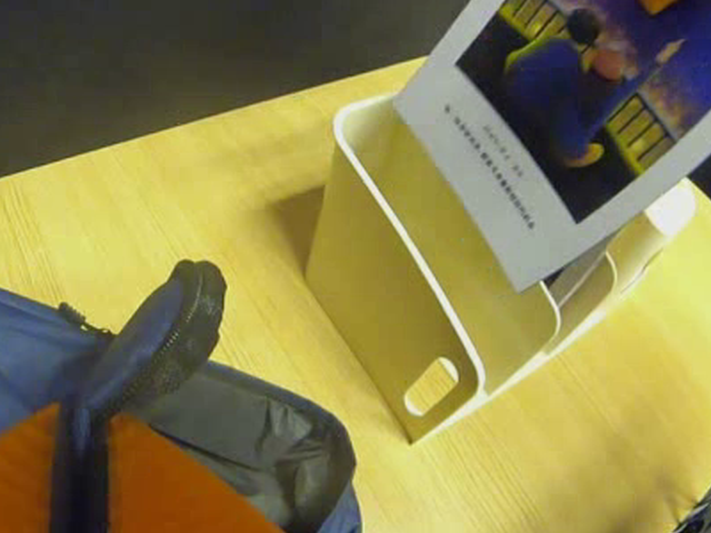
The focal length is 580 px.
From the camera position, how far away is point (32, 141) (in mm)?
515

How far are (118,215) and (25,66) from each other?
0.674 feet

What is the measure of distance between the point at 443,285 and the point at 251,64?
1.135 ft

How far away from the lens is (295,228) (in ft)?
1.982

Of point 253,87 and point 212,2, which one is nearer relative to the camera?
point 212,2

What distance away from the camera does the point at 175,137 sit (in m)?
0.631

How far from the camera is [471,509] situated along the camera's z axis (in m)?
0.472

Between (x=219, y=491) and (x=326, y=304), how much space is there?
450 mm

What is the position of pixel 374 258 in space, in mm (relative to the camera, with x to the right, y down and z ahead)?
(15, -7, 452)

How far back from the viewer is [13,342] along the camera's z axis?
0.343 metres

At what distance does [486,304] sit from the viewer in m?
0.495

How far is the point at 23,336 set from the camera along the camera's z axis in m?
0.350

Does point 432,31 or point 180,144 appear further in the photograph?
point 432,31

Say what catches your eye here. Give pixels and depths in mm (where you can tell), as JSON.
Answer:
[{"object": "shelf", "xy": [413, 283], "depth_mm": 415}, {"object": "table", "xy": [582, 450]}]

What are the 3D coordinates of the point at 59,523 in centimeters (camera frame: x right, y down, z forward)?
(-4.6, 5.6, 8.6)

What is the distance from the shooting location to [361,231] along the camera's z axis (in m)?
0.453

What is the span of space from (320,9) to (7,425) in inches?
22.18

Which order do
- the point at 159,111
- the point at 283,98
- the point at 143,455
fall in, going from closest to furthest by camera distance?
the point at 143,455 < the point at 159,111 < the point at 283,98
